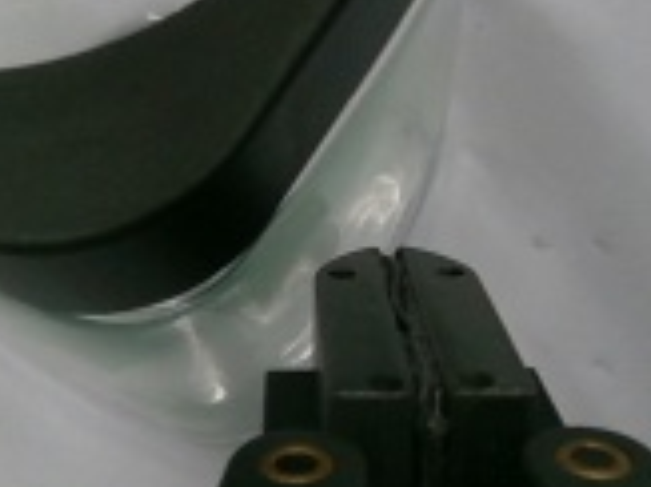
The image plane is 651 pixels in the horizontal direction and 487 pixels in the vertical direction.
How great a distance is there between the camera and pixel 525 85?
163 millimetres

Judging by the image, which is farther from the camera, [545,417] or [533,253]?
[533,253]

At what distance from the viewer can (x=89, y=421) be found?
0.14 metres

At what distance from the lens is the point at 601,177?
156mm

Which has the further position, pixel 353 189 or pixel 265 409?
pixel 353 189

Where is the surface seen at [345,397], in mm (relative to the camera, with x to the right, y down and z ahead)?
(2, 14, 77)

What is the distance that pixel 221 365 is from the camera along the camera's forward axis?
0.439ft

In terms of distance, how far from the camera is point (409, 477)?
7.7 cm

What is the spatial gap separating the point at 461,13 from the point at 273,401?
0.11 metres

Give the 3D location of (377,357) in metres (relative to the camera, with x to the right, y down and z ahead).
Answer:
(0.005, 0.011, 0.083)

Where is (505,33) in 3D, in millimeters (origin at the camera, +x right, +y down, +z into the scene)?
(34, -40, 168)

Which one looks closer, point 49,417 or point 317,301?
point 317,301

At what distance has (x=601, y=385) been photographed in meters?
0.14

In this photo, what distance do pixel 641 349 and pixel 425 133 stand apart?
53 mm

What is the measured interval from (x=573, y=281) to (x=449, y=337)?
0.07 metres

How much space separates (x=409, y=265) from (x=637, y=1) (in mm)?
95

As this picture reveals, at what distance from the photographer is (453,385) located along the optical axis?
77 millimetres

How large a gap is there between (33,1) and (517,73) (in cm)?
9.7

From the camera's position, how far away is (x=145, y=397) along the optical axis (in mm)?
140

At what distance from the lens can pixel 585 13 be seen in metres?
0.17
